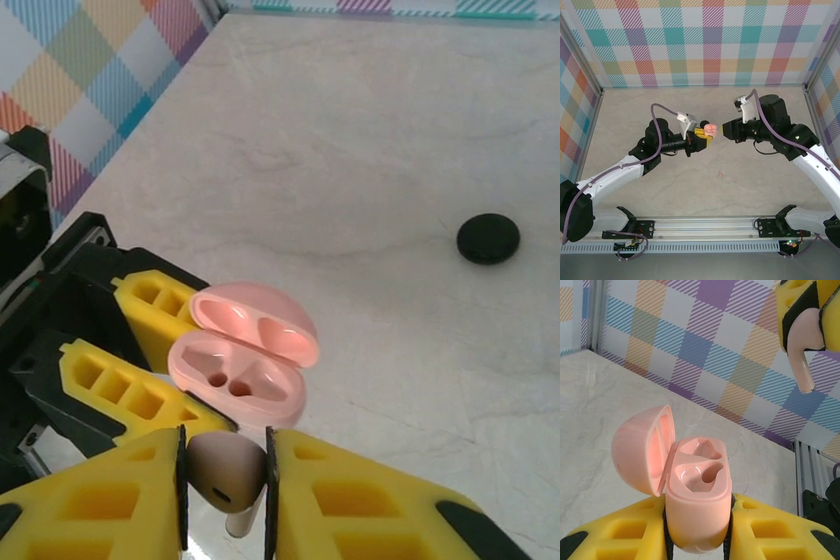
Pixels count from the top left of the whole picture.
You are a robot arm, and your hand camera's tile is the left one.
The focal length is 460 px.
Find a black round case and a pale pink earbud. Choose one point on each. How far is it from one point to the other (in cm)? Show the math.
Black round case: at (489, 238), depth ≈ 39.9 cm
Pale pink earbud: at (222, 476), depth ≈ 8.5 cm
Difference in the image plane ≈ 24.8 cm
Depth difference = 39.9 - 8.5 = 31.4 cm
Total distance = √(difference in the image plane² + depth difference²) = √(24.8² + 31.4²) = 40.0 cm
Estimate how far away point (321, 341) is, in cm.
44.6
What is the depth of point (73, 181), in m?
0.783
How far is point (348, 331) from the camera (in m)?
0.438
